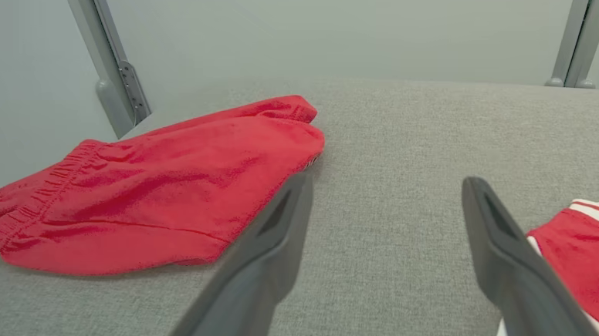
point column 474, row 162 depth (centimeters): 29
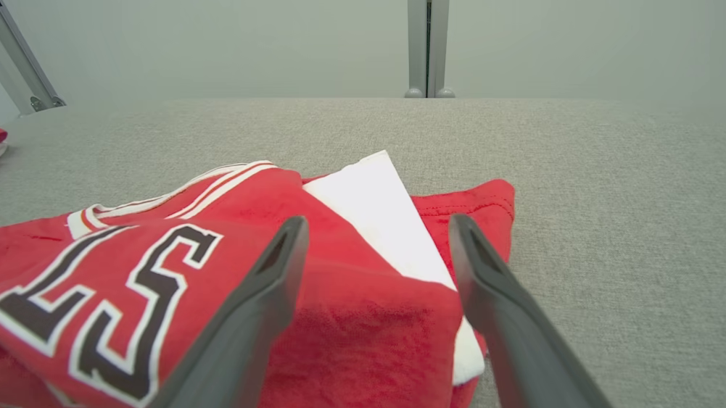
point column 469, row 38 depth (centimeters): 68
